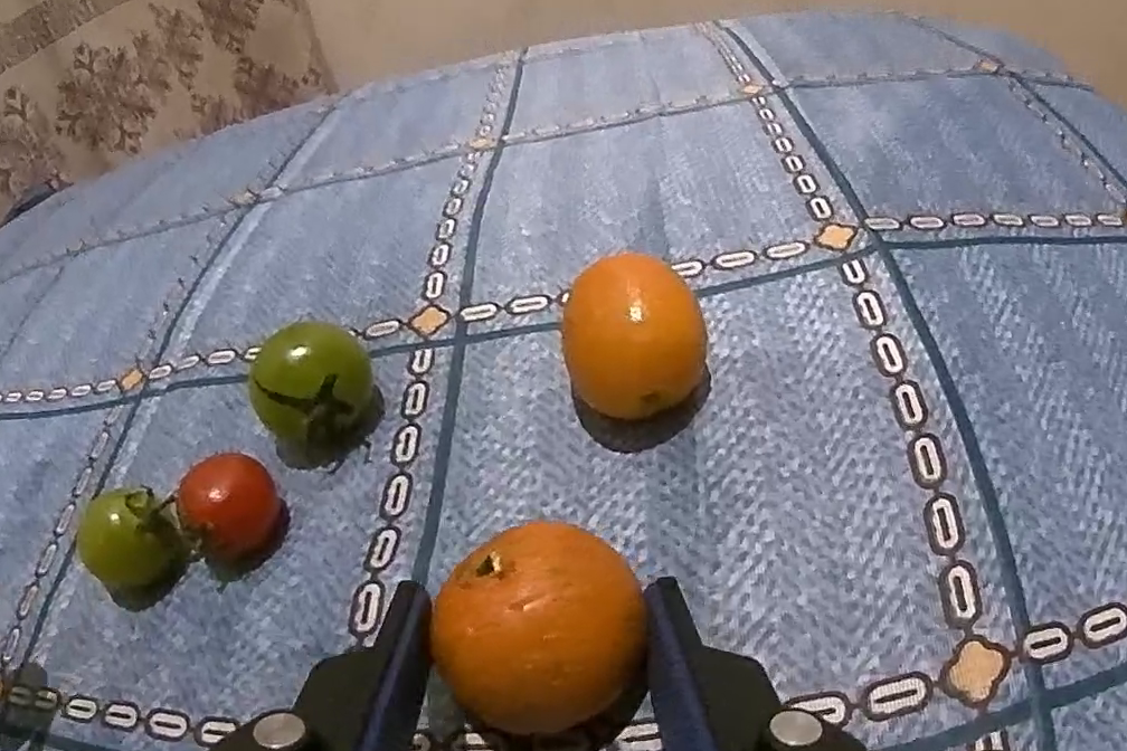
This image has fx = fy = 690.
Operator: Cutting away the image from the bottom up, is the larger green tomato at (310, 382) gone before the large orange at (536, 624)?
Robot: no
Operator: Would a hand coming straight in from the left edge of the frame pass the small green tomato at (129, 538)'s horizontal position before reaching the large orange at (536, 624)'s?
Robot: yes
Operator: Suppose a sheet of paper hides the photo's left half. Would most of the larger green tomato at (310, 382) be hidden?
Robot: yes
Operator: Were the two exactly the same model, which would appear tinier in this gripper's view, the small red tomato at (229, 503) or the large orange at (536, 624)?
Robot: the small red tomato
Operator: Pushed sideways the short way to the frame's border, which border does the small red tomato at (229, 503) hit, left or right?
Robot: left
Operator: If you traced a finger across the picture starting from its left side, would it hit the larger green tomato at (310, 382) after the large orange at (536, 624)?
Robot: no
